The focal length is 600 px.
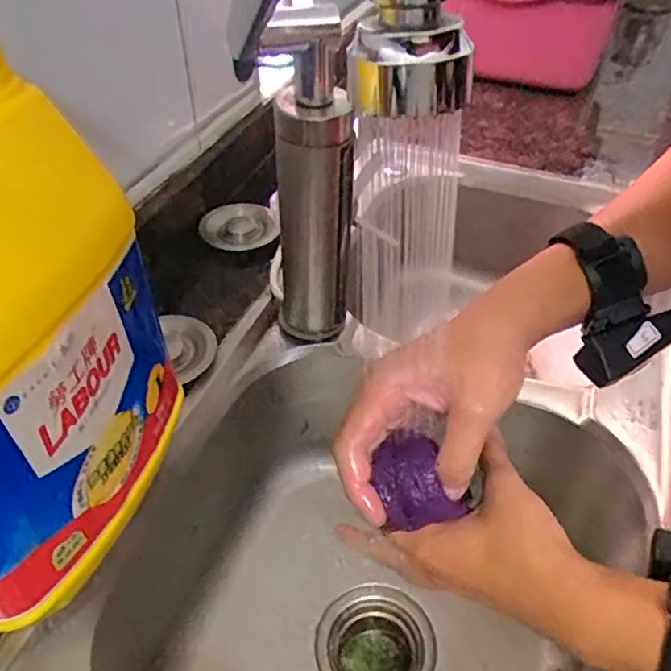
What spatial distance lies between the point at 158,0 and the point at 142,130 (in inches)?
7.07

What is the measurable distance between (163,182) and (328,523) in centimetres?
39.0

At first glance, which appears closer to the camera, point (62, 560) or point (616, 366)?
point (62, 560)

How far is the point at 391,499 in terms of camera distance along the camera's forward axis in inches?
13.93

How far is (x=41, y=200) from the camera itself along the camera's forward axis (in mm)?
285

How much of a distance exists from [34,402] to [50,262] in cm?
6.4

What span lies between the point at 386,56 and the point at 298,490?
496 millimetres

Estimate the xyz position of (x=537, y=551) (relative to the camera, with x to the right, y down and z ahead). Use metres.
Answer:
(0.118, 0.126, 0.346)

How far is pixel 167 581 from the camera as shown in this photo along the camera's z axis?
54.3 centimetres

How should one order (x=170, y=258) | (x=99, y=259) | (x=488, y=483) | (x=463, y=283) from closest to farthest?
(x=99, y=259) → (x=488, y=483) → (x=170, y=258) → (x=463, y=283)

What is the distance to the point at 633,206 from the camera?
0.379 meters

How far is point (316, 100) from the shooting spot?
423mm

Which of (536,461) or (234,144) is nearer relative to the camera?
(536,461)

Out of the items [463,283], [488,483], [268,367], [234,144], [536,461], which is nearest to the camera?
[488,483]

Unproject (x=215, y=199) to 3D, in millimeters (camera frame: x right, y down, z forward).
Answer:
(-136, -155, 695)

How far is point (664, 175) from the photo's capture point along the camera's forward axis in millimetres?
383

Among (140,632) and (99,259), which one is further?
(140,632)

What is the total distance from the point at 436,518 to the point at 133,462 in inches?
7.42

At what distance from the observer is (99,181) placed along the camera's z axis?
0.322m

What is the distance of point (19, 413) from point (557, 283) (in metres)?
0.304

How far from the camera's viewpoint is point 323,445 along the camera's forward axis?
66.8cm

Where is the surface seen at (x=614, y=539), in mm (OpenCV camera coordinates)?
(213, 156, 453)

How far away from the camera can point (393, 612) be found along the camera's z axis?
58.8cm
